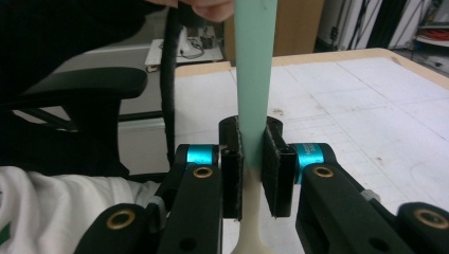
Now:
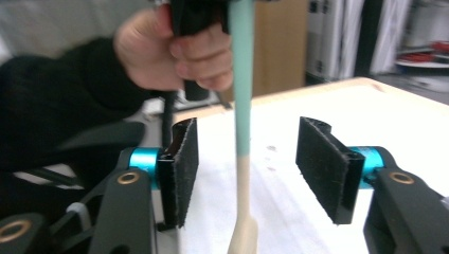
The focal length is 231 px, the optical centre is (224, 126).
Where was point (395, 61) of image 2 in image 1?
[414, 37]
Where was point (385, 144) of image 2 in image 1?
[396, 120]
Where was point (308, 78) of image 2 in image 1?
[319, 45]
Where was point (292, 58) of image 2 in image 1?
[306, 22]
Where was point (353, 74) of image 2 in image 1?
[368, 46]
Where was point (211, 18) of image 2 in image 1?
moved
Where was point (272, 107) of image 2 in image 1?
[282, 70]
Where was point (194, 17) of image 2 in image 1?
out of view
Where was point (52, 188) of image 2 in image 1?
[48, 130]
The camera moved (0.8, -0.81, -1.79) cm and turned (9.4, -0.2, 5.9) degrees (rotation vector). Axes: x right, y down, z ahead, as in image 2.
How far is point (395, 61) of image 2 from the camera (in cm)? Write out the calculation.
Same point in image 1: (414, 37)
Lens distortion: small
Without the rotation = (414, 37) rotated by (-9.4, 0.2, -5.9) degrees = (397, 60)
Disparity in x = 397 - 395 = 2 px, too small to triangulate
Estimated depth ≈ 241.2 cm
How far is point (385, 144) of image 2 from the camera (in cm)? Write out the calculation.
Same point in image 1: (396, 120)
Lens distortion: small
Without the rotation = (396, 120) rotated by (-9.4, 0.2, -5.9) degrees = (398, 140)
Disparity in x = 398 - 385 = 13 px
Pixels from centre = 398 - 224 = 174 px
Depth = (focal length × move right - pixels from centre × move ahead) / disparity = (231 × 0.8 - 174 × (-1.79)) / 13 = (184.8 - (-311.46)) / 13 = 496.26 / 13 = 38.2 cm
